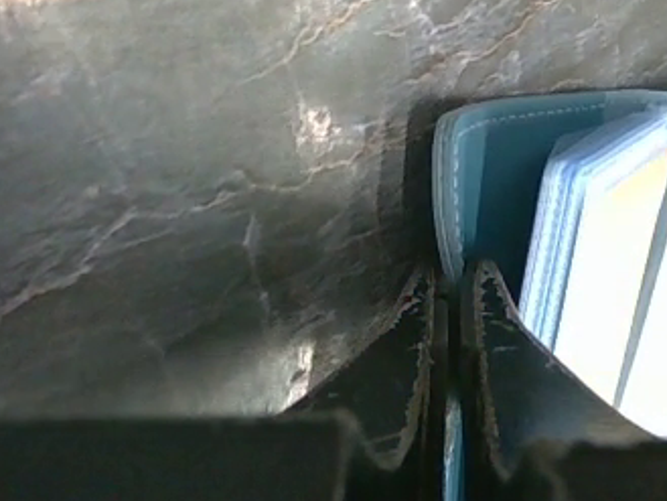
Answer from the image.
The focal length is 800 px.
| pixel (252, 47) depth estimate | 11.0 cm |
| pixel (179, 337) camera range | 12.3 cm |
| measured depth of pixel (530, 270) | 14.4 cm |
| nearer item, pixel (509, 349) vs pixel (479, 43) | pixel (509, 349) |
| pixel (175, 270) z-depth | 11.7 cm |
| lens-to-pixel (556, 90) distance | 15.6 cm |
